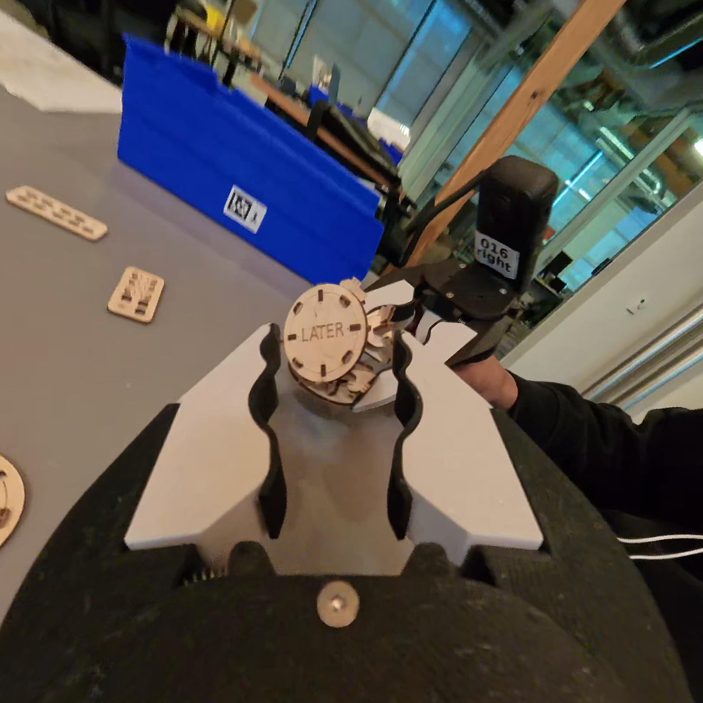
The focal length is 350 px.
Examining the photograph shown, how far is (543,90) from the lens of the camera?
2275 millimetres

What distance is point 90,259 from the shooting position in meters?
0.24

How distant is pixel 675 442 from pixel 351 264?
0.36 meters

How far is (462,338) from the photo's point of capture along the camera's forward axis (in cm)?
24.0

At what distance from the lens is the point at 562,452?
0.34 meters

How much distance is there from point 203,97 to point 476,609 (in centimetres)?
41.0

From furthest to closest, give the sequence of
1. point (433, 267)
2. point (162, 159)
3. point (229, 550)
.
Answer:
point (162, 159), point (433, 267), point (229, 550)

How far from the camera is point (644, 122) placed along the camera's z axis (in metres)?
3.94

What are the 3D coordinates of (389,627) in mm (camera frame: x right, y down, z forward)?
(5, 38, 46)

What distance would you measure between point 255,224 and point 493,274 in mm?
255

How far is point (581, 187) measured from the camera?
16.132ft

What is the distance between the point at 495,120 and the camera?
2.41 m

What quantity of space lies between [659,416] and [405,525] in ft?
1.35

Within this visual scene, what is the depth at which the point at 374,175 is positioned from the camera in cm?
151.5

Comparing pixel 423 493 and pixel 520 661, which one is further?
pixel 423 493

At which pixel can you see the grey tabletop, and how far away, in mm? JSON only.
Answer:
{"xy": [39, 354], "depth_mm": 170}

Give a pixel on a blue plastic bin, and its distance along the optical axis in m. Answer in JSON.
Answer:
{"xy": [242, 191], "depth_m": 0.369}

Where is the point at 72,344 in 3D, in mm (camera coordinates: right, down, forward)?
(-149, -3, 185)

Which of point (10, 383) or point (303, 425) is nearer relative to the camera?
point (10, 383)
